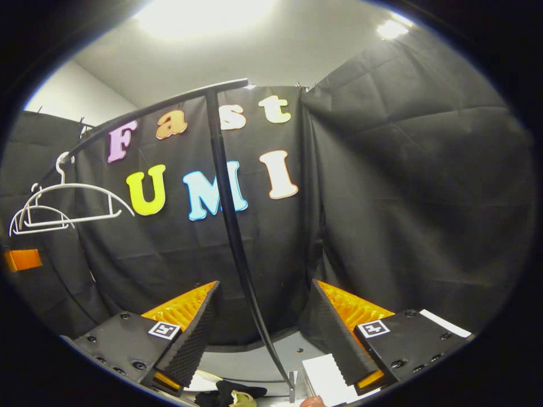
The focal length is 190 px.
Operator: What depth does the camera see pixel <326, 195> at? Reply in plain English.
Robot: Around 93cm.
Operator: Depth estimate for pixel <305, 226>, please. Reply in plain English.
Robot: I'd estimate 106cm.
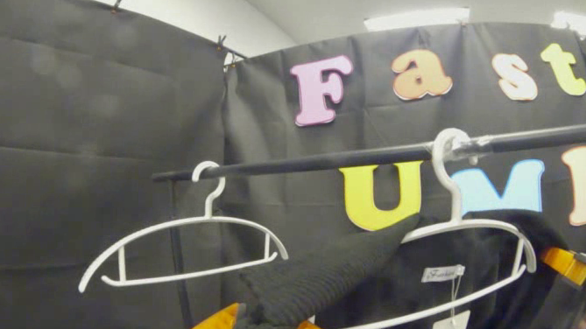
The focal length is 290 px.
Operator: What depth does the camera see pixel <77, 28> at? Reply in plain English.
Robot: Around 69cm.
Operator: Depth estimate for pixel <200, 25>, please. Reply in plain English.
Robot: I'd estimate 185cm.
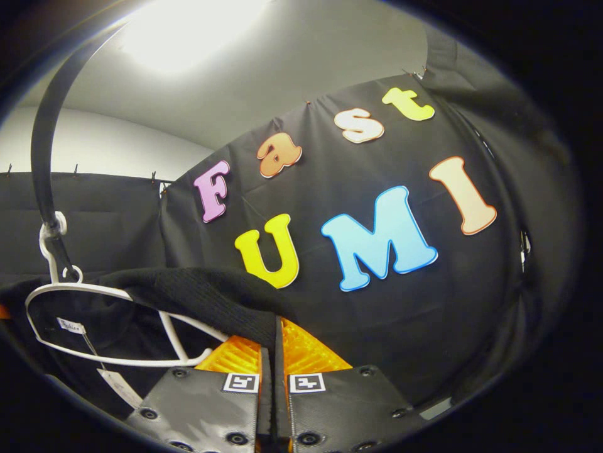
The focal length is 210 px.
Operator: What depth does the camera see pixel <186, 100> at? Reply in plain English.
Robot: Around 169cm.
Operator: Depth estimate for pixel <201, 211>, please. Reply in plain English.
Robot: I'd estimate 112cm.
